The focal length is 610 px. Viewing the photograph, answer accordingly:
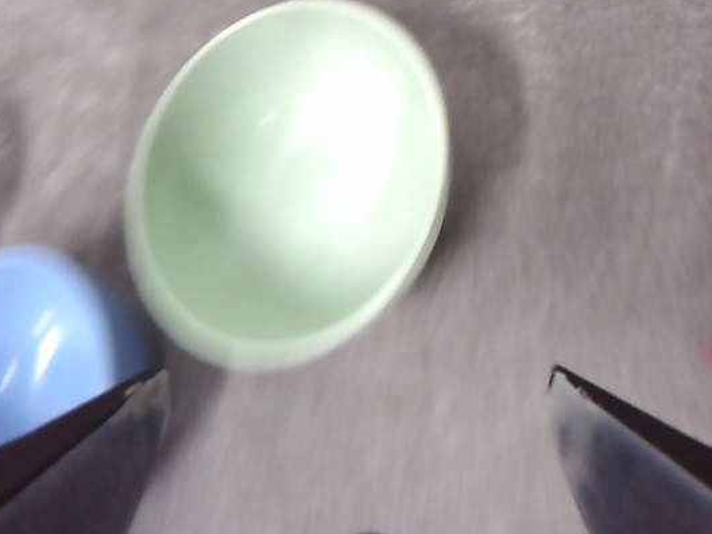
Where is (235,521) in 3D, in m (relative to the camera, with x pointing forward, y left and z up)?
(0.056, 0.011, -0.023)

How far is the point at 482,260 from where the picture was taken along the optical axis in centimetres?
24.5

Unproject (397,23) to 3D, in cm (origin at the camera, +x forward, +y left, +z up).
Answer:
(28.1, -1.9, 11.3)

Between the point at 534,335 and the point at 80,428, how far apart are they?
18.4 cm

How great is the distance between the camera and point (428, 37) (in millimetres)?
273

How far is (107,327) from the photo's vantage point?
26.1 centimetres

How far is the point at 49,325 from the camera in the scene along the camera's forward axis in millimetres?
317

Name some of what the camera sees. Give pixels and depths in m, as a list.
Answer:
- blue bowl (12,347): 0.319 m

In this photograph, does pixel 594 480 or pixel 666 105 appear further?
pixel 666 105

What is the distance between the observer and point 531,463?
0.737 ft

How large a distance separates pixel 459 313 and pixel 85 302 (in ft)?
0.523

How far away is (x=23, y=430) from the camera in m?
0.318

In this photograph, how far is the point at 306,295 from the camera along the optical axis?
266 mm

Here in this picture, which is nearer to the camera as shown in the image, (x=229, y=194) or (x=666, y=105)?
(x=666, y=105)

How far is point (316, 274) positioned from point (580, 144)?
4.85 inches

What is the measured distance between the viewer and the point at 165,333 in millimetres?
310

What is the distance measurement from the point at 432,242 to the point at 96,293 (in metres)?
0.155

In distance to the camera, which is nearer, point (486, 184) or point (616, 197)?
point (616, 197)
